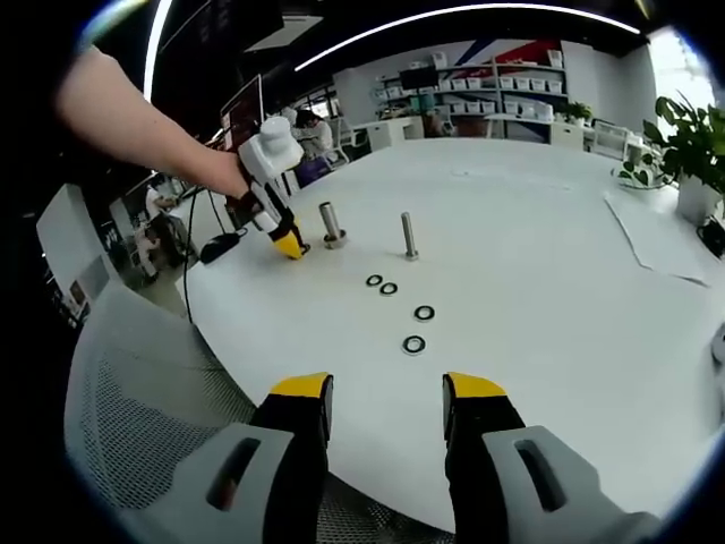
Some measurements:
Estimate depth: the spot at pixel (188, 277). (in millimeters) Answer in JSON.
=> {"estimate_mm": 434}
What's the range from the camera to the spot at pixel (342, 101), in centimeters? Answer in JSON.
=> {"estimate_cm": 448.6}
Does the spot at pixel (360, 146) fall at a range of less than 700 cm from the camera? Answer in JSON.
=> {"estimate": true}
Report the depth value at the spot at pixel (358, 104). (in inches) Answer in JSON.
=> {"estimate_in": 175.9}
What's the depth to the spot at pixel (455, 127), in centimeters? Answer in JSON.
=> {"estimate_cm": 420.6}
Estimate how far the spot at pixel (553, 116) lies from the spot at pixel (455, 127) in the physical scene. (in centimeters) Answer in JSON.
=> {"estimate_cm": 259.1}
